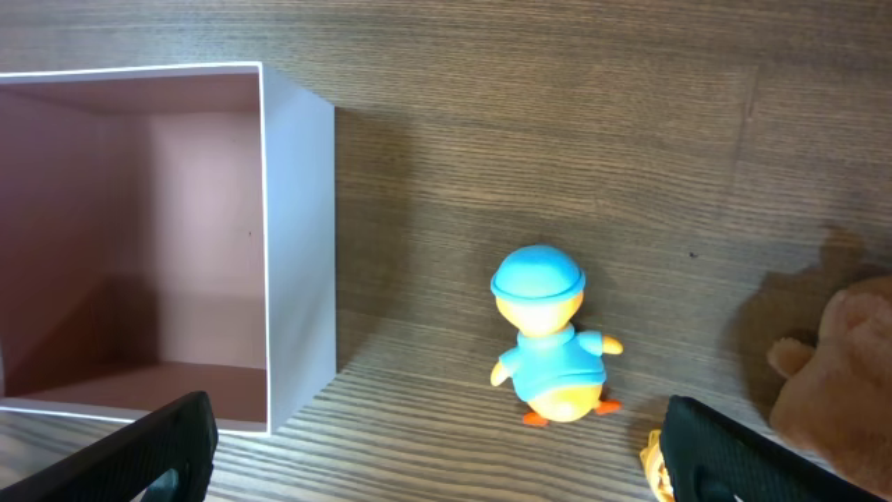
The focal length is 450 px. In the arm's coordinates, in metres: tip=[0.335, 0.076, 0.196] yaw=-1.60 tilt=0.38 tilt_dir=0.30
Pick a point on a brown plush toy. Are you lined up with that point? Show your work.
Brown plush toy: at (831, 413)
Going straight down, the gripper lands at: (483, 281)
Offset right in the image ~ 0.178 m
Offset up in the image ~ -0.054 m
Image right, in the arm's axes = (cos(yaw), sin(yaw)) = (cos(-1.60), sin(-1.60)) = (-0.029, -1.000)
Image up, in the arm's axes = (-sin(yaw), cos(yaw)) = (1.000, -0.029)
Move = offset right * image right + offset up * image up = 0.178 * (-0.029, -1.000) + (-0.054) * (1.000, -0.029) = (-0.059, -0.176) m
Target = tip + move = (0.335, 0.076) + (-0.059, -0.176) = (0.276, -0.100) m
Distance to move = sqrt((-0.059)**2 + (-0.176)**2) = 0.186 m
Lined up (within 0.02 m)? 0.186 >= 0.02, so no
